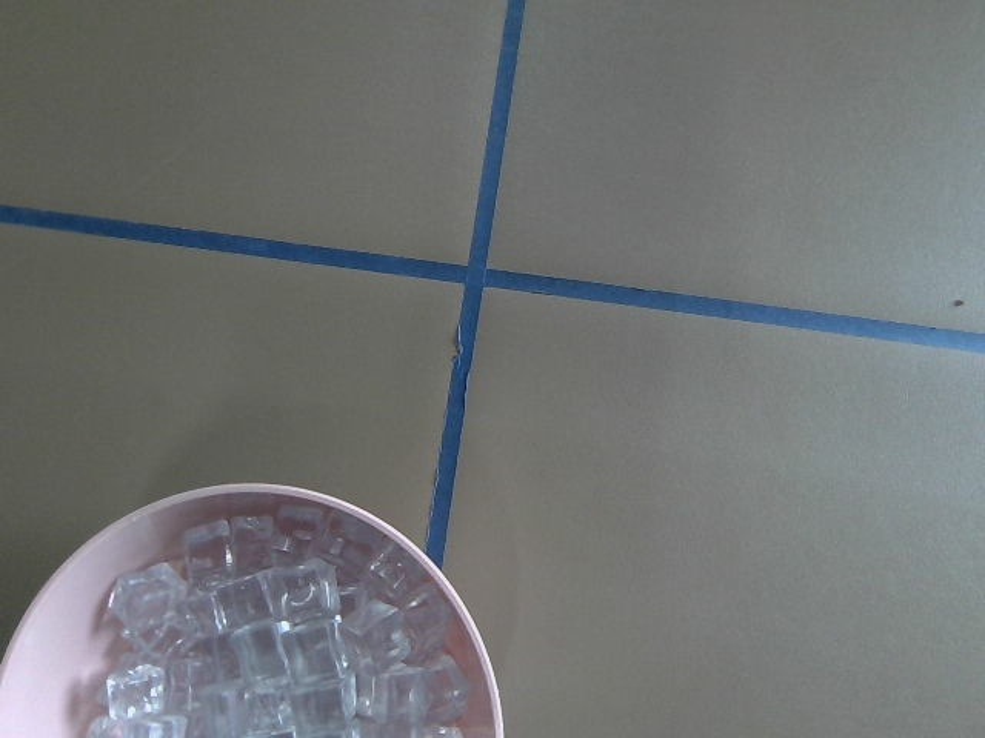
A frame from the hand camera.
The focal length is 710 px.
Hey, can you tell me if the ice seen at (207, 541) is narrower than 4.2 cm? Write 1 for yes and 0 for no. 1
In which horizontal direction must the ice be translated to be centred in the frame? right
